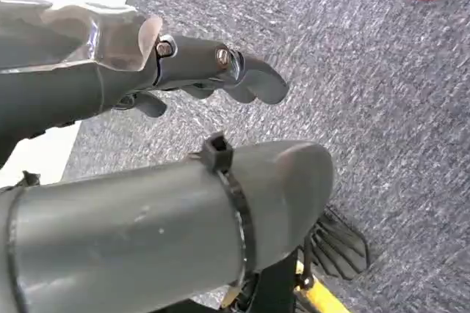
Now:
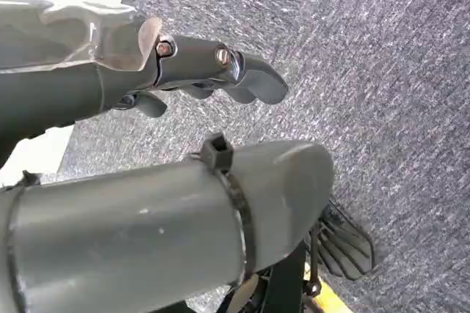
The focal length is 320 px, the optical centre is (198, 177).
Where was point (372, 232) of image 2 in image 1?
[366, 230]
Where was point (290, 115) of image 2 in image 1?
[281, 121]
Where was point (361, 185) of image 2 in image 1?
[352, 185]
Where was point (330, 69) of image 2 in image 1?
[317, 75]
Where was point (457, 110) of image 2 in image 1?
[439, 108]
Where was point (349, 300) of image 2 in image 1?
[346, 301]
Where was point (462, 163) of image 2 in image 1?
[447, 158]
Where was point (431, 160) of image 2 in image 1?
[418, 157]
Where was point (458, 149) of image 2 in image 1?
[443, 145]
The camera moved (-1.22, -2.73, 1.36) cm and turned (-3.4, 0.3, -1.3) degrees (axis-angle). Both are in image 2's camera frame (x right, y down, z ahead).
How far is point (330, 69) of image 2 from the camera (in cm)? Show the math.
Match in image 1: (317, 75)
Lens distortion: small
Corrected for the turn = (317, 75) rotated by (3.4, -0.3, 1.3) degrees = (320, 57)
Parallax in y = 57 - 69 = -12 px
Pixels from centre = 57 - 177 = -120 px
Depth = (focal length · move down - pixels from centre · move ahead) / parallax = (320 · (-2.73) - (-120) · 1.36) / (-12) = (-873.6 - (-163.2)) / (-12) = -710.4 / (-12) = 59.2 cm
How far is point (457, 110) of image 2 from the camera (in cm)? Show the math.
Match in image 1: (439, 108)
Lens distortion: too large to triangulate
Estimated depth ≈ 47.2 cm
